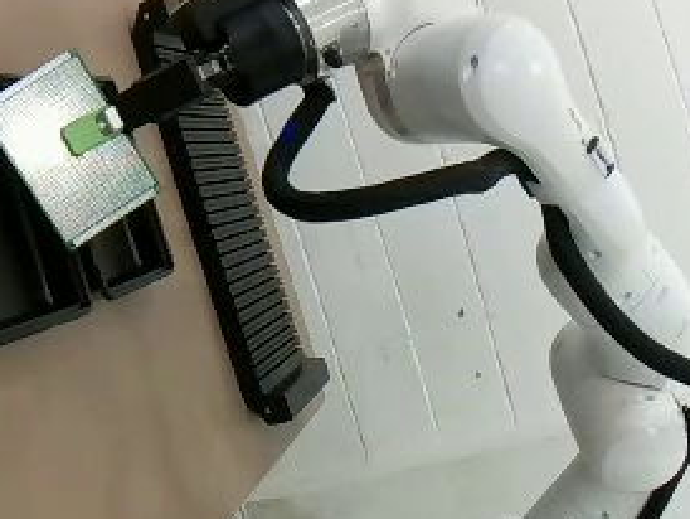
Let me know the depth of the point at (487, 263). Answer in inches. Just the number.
83.6

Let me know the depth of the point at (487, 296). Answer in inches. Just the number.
83.9

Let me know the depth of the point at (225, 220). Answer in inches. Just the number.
39.3

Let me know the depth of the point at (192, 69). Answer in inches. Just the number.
23.7

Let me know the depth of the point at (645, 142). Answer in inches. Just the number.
82.2

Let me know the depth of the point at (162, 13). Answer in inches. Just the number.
36.8

